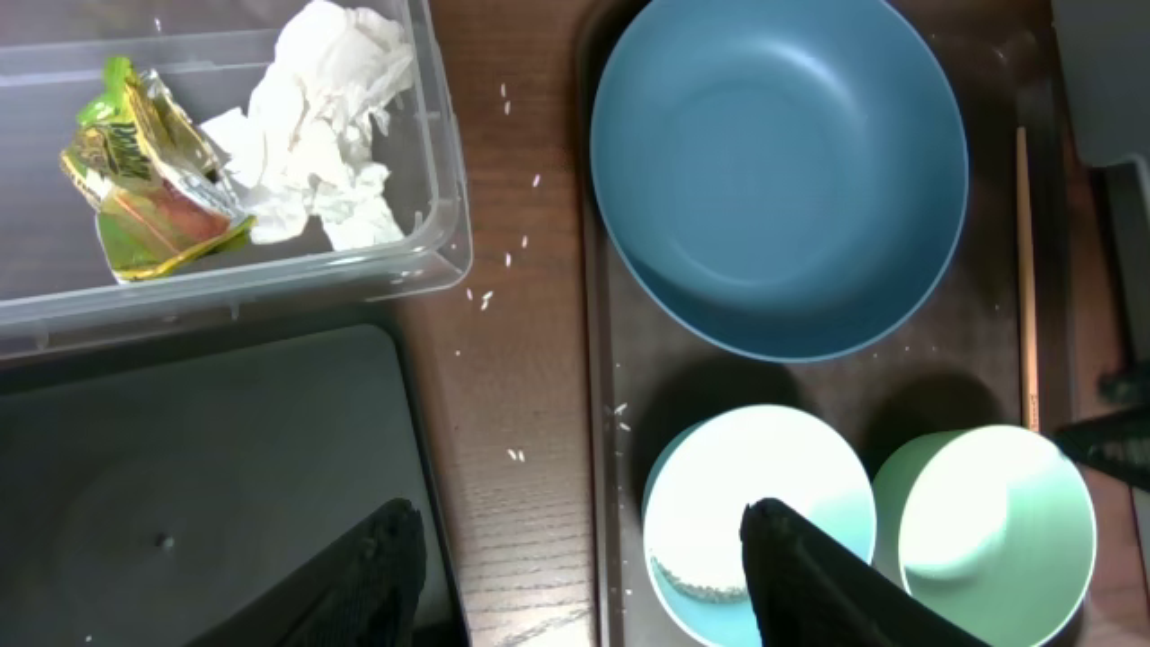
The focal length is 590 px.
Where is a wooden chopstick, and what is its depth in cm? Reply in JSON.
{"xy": [1028, 311], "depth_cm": 35.5}
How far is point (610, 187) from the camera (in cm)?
29.7
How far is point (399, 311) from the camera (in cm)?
30.0
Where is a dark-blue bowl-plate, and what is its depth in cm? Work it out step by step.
Position in the image: (780, 178)
Edge pixels: (593, 180), (967, 180)
Size in the image = 967 - 593 = 374 px
Real size ~ 19.4 cm
Depth = focal length * real size / size in the image = 590 * 19.4 / 374 = 30.6 cm
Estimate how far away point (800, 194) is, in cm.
33.4
